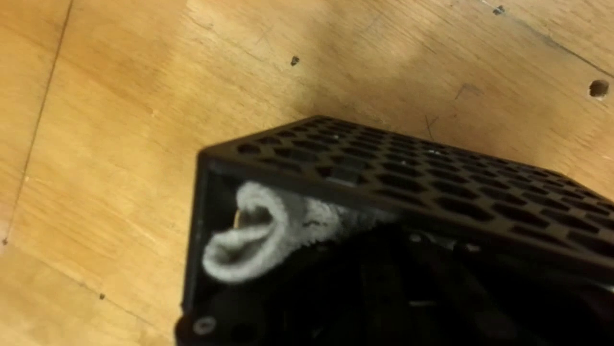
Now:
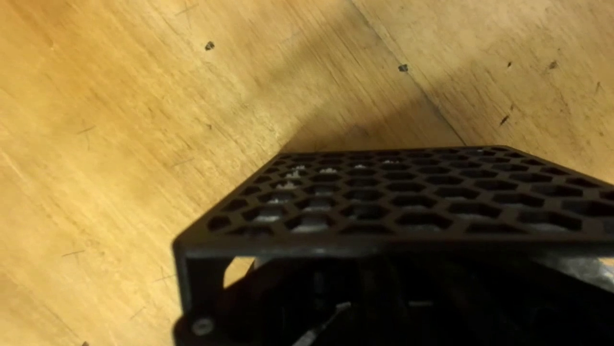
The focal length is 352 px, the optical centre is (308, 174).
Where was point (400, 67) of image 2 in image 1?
[495, 11]
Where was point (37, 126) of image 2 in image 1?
[156, 191]
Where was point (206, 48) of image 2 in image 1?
[292, 64]
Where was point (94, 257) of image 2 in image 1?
hidden
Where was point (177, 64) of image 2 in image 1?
[269, 88]
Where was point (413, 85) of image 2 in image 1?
[515, 23]
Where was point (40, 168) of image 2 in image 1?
[169, 229]
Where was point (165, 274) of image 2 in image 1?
hidden
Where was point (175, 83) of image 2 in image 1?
[271, 107]
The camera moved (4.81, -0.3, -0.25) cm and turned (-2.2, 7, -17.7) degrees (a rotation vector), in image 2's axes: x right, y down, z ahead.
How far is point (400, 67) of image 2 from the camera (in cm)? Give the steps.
In image 1: (495, 11)
Lens distortion: small
Without the rotation = (495, 11) rotated by (2.2, -7, 17.7) degrees = (486, 61)
Parallax in x = 486 − 400 = 86 px
Pixels from centre = 486 − 308 = 178 px
Depth = (focal length × move right − pixels from centre × move ahead) / parallax = (352 × 4.81 − 178 × (-0.25)) / 86 = (1693.12 − (-44.5)) / 86 = 1737.62 / 86 = 20.2 cm
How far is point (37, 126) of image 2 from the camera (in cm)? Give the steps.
In image 1: (156, 191)
Lens distortion: small
Without the rotation = (156, 191) rotated by (2.2, -7, 17.7) degrees = (107, 121)
Parallax in x = 107 − 37 = 70 px
Pixels from centre = 107 − 308 = -201 px
Depth = (focal length × move right − pixels from centre × move ahead) / parallax = (352 × 4.81 − (-201) × (-0.25)) / 70 = (1693.12 − 50.25) / 70 = 1642.87 / 70 = 23.5 cm
